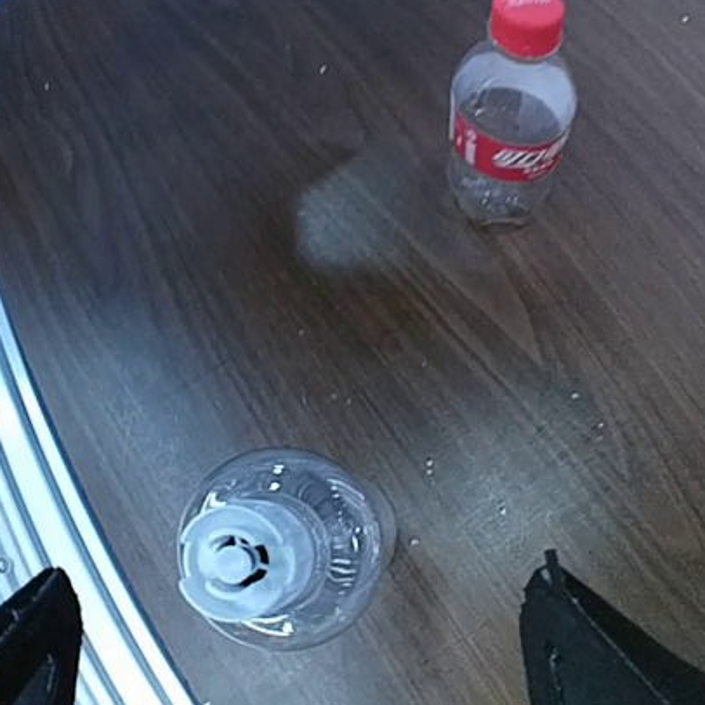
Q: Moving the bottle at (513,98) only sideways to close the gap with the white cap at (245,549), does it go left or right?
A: Left
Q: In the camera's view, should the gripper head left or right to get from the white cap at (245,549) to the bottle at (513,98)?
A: Right
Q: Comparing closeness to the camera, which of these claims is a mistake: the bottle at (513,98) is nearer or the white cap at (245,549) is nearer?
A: The bottle is nearer
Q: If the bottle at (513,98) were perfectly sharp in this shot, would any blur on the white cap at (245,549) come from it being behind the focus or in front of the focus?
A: In front of the focus
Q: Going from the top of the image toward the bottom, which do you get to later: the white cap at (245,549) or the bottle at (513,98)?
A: The white cap
